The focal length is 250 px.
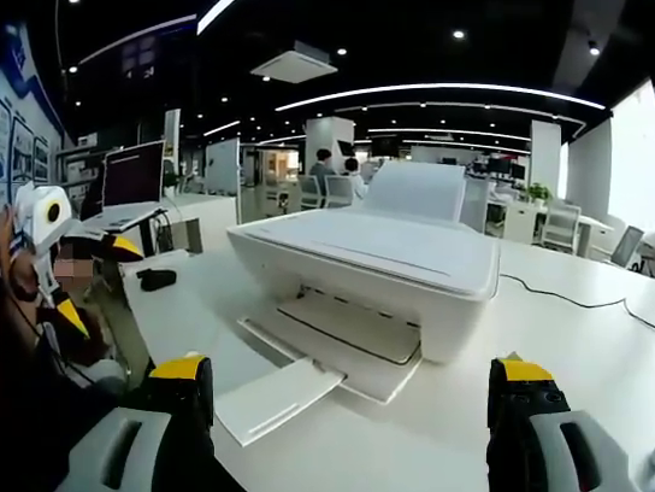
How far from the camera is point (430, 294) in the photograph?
0.216 meters

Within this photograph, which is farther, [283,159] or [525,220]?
[283,159]

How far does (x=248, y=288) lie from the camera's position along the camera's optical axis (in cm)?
52.3

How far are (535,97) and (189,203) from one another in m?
5.440

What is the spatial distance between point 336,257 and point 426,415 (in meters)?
0.212

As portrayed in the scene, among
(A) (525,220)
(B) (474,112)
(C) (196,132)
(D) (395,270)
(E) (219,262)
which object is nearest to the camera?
(D) (395,270)

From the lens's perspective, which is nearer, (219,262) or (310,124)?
(219,262)

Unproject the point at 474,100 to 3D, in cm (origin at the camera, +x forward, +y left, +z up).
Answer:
(366.6, -275.1, 281.2)

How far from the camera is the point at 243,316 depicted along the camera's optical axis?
42.2 cm

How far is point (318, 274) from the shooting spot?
0.308m

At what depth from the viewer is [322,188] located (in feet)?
12.058

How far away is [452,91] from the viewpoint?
3.775 m

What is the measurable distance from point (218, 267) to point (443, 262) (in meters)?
0.564

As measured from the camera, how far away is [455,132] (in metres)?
4.495

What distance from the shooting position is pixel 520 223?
245.0 cm

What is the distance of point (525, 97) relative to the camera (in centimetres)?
295.0

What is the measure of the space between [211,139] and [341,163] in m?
3.461

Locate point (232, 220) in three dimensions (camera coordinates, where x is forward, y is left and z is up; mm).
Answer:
(2290, 901, 244)

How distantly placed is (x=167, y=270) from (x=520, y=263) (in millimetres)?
1020

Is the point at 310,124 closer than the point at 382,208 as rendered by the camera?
No

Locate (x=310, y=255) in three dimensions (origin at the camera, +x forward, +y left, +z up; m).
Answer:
(0.311, 0.021, -0.011)

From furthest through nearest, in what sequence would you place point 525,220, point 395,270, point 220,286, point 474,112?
1. point 474,112
2. point 525,220
3. point 220,286
4. point 395,270

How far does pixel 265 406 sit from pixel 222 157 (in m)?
3.060
